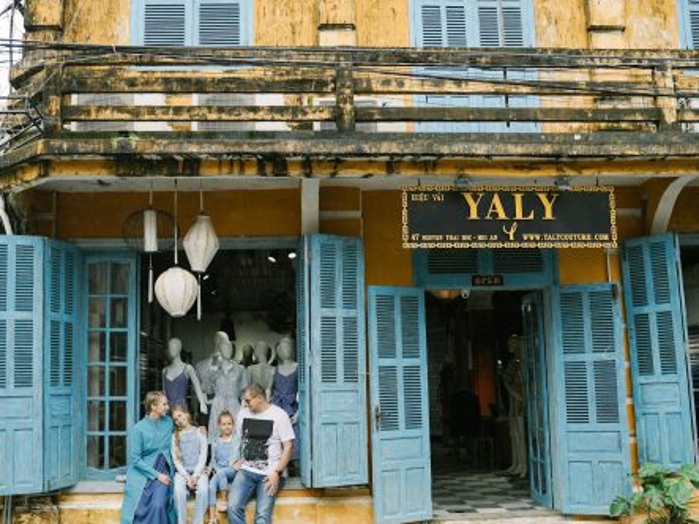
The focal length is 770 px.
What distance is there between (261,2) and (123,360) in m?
4.36

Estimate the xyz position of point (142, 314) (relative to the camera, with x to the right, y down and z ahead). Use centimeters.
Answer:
(-250, 64, 926)

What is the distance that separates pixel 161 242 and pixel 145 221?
0.51 m

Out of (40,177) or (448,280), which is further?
(448,280)

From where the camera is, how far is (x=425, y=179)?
26.2ft

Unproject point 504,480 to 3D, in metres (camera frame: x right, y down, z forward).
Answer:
(2.21, 3.12, 11.08)

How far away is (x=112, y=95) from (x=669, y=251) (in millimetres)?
6367

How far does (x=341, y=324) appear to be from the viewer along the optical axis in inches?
316

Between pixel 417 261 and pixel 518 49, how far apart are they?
253 centimetres

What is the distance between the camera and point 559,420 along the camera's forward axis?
335 inches

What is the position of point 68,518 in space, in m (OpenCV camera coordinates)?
(-2.85, 2.60, 7.68)

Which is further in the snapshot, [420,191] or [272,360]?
[272,360]

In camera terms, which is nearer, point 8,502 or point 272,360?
point 8,502

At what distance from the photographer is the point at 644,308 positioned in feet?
28.1

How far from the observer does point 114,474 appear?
26.6 ft

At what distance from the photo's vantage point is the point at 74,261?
8167 millimetres

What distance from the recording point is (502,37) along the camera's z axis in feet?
30.2

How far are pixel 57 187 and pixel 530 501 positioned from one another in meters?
6.49

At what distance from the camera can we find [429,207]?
7.72 metres

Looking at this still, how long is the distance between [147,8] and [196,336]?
7.92m

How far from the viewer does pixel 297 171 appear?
7.38m
